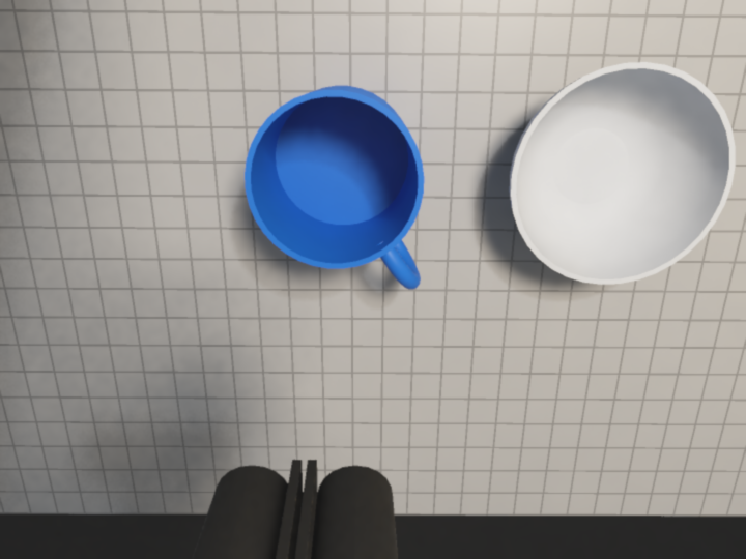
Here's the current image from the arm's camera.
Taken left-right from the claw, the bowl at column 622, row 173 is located 17.8 cm right.
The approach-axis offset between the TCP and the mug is 28.2 cm.
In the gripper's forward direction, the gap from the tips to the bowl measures 27.8 cm.
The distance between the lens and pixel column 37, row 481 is 44.8 cm.
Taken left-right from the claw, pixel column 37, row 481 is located 24.7 cm left.
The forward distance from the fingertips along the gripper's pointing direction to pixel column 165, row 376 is 28.8 cm.
